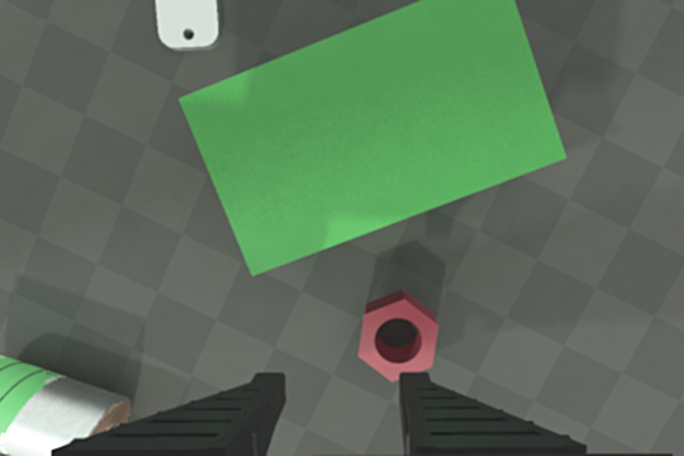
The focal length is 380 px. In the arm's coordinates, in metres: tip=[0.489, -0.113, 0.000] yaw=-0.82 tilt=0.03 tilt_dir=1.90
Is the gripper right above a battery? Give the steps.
Battery: pixel (38, 408)
Where the gripper would land: (352, 342)
Error right in the picture ≈ -0.102 m
Error up in the picture ≈ -0.014 m
Picture right, in the arm's axes = (cos(yaw), sin(yaw)) = (cos(-0.82), sin(-0.82)) = (0.682, -0.731)
Picture up, in the arm's axes = (-sin(yaw), cos(yaw)) = (0.731, 0.682)
Move = error right × picture right + error up × picture up = -0.102 × (0.682, -0.731) + (-0.014) × (0.731, 0.682) = (-0.080, 0.065) m
New position = tip + move = (0.489, -0.113) + (-0.080, 0.065) = (0.409, -0.048) m
Distance to move = √((-0.080)² + 0.065²) = 0.103 m
Lined up (within 0.02 m)? 0.103 ≥ 0.02, so no
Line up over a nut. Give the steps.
Nut: pixel (402, 355)
Where the gripper would land: (352, 342)
Error right in the picture ≈ 0.019 m
Error up in the picture ≈ -0.001 m
Picture right, in the arm's axes = (cos(yaw), sin(yaw)) = (cos(-0.82), sin(-0.82)) = (0.682, -0.731)
Picture up, in the arm's axes = (-sin(yaw), cos(yaw)) = (0.731, 0.682)
Move = error right × picture right + error up × picture up = 0.019 × (0.682, -0.731) + (-0.001) × (0.731, 0.682) = (0.012, -0.015) m
New position = tip + move = (0.489, -0.113) + (0.012, -0.015) = (0.501, -0.128) m
Distance to move = √(0.012² + (-0.015)²) = 0.019 m
Already lined up (within 0.02 m)? 0.019 < 0.02, so yes
